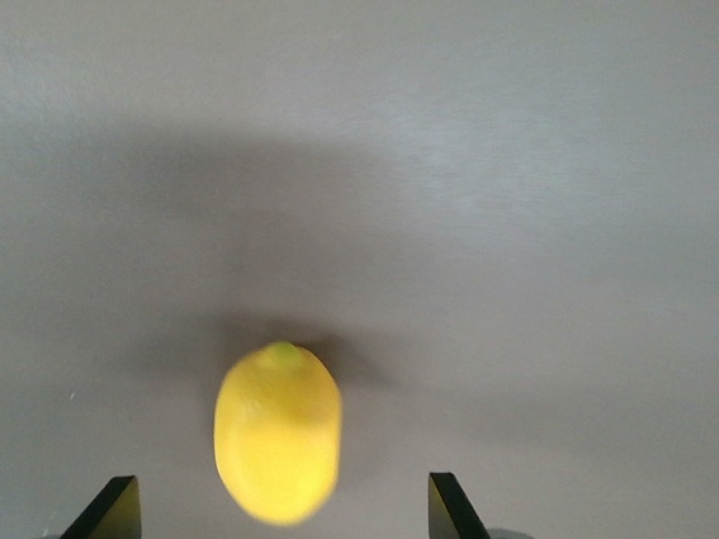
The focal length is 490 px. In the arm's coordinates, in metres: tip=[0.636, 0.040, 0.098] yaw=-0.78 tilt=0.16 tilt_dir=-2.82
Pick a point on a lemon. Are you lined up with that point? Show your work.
Lemon: pixel (278, 412)
Going straight down, the gripper lands at: (299, 409)
Offset right in the picture ≈ -0.008 m
Offset up in the picture ≈ 0.000 m
Picture right, in the arm's axes = (cos(yaw), sin(yaw)) = (cos(-0.78), sin(-0.78)) = (0.711, -0.703)
Picture up, in the arm's axes = (-sin(yaw), cos(yaw)) = (0.703, 0.711)
Move = offset right × picture right + offset up × picture up = -0.008 × (0.711, -0.703) + 0.000 × (0.703, 0.711) = (-0.006, 0.006) m
Goal = tip + move = (0.636, 0.040) + (-0.006, 0.006) = (0.630, 0.046) m
Distance to move = √((-0.006)² + 0.006²) = 0.008 m
Lined up (within 0.02 m)? 0.008 < 0.02, so yes
